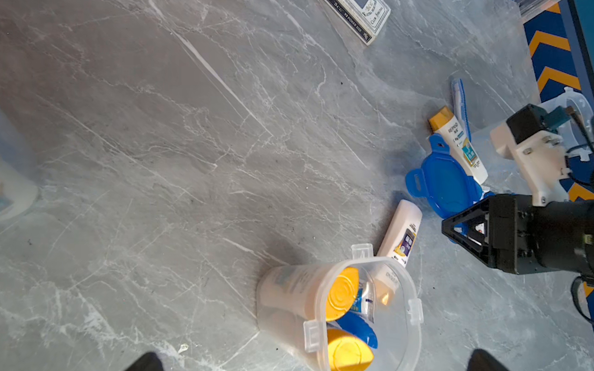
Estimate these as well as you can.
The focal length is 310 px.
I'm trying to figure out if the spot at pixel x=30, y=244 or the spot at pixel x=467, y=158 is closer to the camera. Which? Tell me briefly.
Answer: I'd say the spot at pixel x=30, y=244.
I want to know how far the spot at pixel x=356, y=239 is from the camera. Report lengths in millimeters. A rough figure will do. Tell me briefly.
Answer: About 360 millimeters from the camera.
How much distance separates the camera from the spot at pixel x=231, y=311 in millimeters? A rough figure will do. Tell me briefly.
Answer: Approximately 287 millimeters.
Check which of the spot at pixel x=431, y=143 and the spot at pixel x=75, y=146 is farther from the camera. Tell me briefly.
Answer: The spot at pixel x=431, y=143, I'd say.
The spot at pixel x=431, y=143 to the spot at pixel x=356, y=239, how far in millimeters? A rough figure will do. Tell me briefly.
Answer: My estimate is 183 millimeters.
